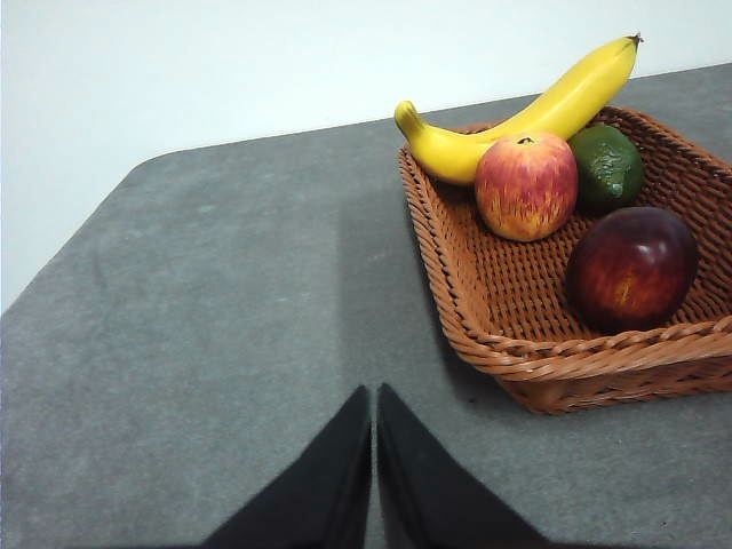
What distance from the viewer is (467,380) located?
11.22 inches

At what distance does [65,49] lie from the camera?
0.625 meters

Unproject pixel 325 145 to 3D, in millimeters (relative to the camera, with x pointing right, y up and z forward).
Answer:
(-62, 163, 654)

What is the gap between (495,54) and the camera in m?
0.676

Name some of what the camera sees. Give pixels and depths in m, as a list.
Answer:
- plum (631,269): 0.256 m

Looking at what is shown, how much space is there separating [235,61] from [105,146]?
21.2cm

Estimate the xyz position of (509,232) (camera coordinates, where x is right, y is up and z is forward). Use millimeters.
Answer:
(96, 30, 369)

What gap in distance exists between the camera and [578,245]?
11.32 inches

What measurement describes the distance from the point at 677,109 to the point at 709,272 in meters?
0.361

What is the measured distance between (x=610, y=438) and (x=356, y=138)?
50.2 cm

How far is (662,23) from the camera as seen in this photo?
671 mm

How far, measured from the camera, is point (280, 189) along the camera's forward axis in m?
0.551

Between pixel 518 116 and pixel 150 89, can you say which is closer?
pixel 518 116

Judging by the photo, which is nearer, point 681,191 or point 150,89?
point 681,191

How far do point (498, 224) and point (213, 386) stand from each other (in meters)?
0.219

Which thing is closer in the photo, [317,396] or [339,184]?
[317,396]

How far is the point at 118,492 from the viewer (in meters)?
0.256

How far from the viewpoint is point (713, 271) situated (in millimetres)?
308
